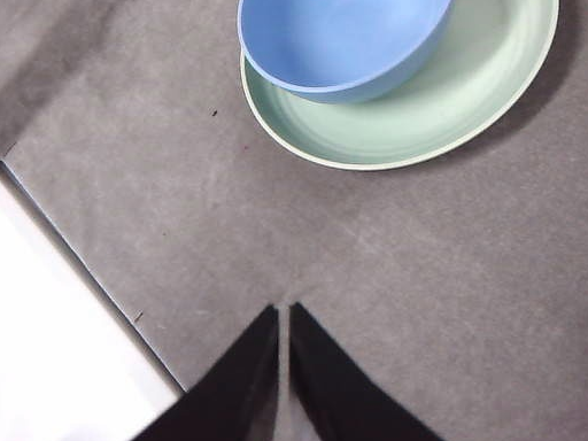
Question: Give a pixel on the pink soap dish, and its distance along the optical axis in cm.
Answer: This photo doesn't show any pink soap dish.

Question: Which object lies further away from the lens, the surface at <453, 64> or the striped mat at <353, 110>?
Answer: I'd need a view that shows the striped mat, and this one doesn't.

Question: Point to the white panel.
Answer: <8, 348>

Question: which one closer to camera, the surface at <396, 71> or the surface at <234, 369>?
Answer: The surface at <234, 369>

